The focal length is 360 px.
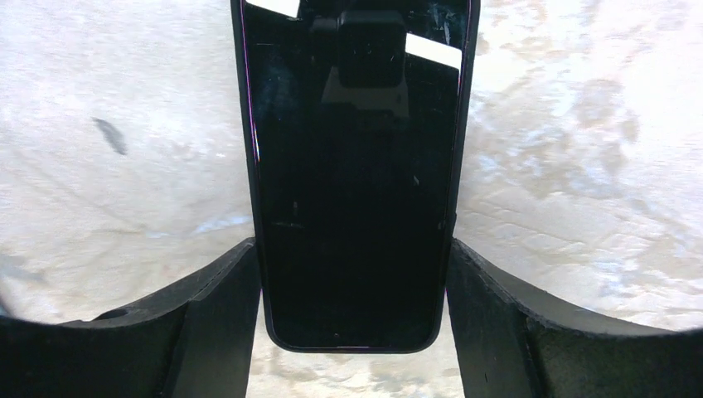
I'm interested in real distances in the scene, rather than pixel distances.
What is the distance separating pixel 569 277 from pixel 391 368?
0.097m

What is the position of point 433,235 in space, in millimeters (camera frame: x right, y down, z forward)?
(29, 12, 136)

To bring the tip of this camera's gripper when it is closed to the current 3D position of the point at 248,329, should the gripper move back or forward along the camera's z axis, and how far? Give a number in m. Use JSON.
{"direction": "back", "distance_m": 0.028}

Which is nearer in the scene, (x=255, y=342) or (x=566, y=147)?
(x=566, y=147)

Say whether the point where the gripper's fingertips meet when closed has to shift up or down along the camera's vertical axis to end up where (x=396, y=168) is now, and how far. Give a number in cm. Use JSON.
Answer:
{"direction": "up", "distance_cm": 3.8}

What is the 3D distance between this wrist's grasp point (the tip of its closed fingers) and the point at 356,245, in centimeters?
1.5

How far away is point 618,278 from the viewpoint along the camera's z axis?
16.8cm

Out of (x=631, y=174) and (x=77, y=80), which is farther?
(x=631, y=174)

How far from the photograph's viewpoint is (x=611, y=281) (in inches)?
6.65

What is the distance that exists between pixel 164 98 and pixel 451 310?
131 millimetres

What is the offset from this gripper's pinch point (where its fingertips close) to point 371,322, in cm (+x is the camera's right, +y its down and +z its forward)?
(0.8, 2.4, 0.3)

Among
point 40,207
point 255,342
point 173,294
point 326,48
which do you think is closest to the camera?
point 173,294

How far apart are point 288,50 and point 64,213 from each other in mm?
112

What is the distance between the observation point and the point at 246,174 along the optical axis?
13.9cm

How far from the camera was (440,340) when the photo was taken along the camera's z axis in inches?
7.00

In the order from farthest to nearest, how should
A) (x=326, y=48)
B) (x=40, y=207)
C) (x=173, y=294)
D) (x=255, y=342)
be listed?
1. (x=255, y=342)
2. (x=40, y=207)
3. (x=326, y=48)
4. (x=173, y=294)

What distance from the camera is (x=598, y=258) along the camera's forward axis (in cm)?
16.3

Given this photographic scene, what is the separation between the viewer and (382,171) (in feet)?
0.413

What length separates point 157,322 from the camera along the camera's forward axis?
69 mm

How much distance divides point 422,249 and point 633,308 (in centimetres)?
12.4

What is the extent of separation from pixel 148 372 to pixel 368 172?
85 mm

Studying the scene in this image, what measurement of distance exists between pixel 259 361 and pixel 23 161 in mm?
128

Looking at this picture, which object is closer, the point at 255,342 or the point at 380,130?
the point at 380,130

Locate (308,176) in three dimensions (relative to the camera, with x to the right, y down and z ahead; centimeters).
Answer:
(-1.7, -1.0, 12.6)

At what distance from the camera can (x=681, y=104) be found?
0.136m

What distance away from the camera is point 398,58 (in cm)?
11.3

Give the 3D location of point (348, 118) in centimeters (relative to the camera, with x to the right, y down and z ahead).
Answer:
(-0.3, -2.8, 11.9)
